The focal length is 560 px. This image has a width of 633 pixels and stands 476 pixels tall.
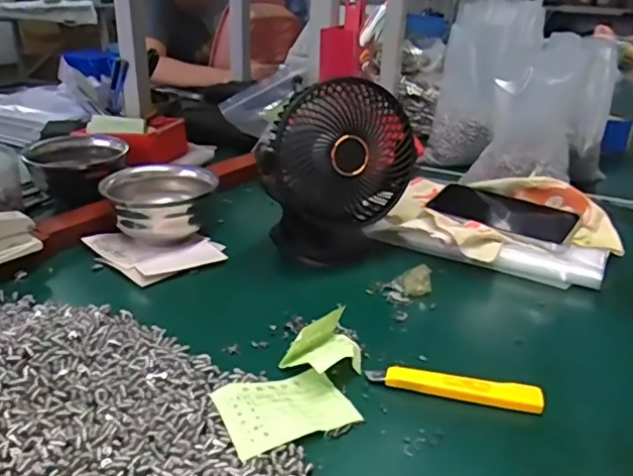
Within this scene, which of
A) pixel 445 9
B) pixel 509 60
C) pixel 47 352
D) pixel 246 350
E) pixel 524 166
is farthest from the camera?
pixel 445 9

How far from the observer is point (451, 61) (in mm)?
917

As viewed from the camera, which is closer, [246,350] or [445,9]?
[246,350]

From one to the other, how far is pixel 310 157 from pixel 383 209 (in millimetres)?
100

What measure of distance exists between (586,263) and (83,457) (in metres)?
0.495

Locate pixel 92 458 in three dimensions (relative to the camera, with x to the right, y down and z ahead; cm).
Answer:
(-13.9, 13.7, 34.9)

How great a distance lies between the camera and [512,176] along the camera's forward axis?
67.6 centimetres

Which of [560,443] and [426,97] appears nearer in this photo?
[560,443]

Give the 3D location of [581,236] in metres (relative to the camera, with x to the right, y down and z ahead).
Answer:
(0.292, -0.002, 0.621)

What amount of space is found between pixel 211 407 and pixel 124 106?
63.9 centimetres

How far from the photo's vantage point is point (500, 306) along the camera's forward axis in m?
0.578

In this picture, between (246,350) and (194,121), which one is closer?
(246,350)

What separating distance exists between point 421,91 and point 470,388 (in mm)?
700

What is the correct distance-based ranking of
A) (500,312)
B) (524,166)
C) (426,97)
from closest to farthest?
(500,312), (524,166), (426,97)

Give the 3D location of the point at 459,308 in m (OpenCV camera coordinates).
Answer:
(0.147, 0.072, 0.581)

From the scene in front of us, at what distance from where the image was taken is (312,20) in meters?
0.734

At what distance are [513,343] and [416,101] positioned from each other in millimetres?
593

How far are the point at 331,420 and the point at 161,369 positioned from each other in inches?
5.29

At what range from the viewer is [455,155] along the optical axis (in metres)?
0.884

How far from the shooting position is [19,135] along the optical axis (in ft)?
3.096

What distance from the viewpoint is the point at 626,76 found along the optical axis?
2.088 meters

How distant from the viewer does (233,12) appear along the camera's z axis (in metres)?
1.091

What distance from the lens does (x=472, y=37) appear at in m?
0.849
